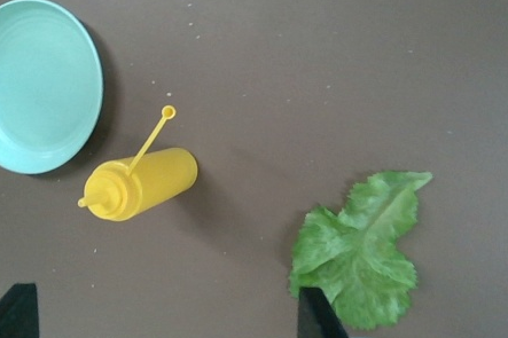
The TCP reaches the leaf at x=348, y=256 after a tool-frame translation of 15 cm right, 8 cm down and 24 cm forward.
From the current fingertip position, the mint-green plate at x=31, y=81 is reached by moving 19 cm left, 8 cm up and 37 cm forward.
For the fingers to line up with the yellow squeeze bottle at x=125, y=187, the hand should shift 4 cm left.
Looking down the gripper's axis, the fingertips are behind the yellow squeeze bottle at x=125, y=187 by 17 cm.
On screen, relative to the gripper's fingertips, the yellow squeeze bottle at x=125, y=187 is higher.
